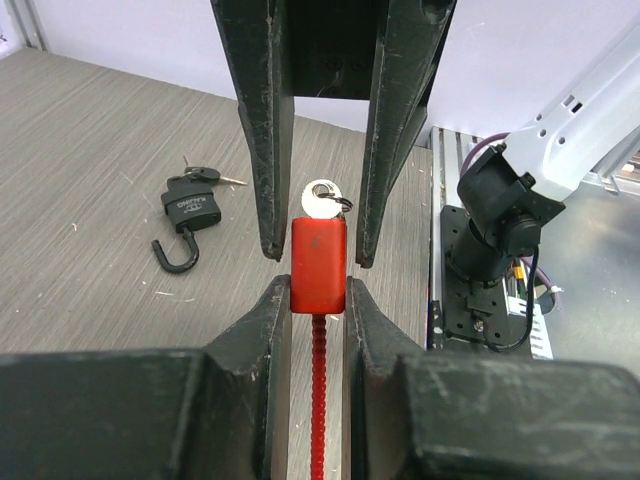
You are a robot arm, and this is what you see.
What's the camera depth reading for the surface at 36,149? (in metres) A rough figure will do.
0.50 m.
Distance of the surface at 330,116 from the lens? (in metres) A rough figure will do.
0.66 m.
Quick sanity check: the surface at 620,352 more than 0.19 m out from the camera? Answer yes or no.
Yes.
Of the surface at 612,207 and the surface at 270,68, which has the smaller depth?
The surface at 270,68.
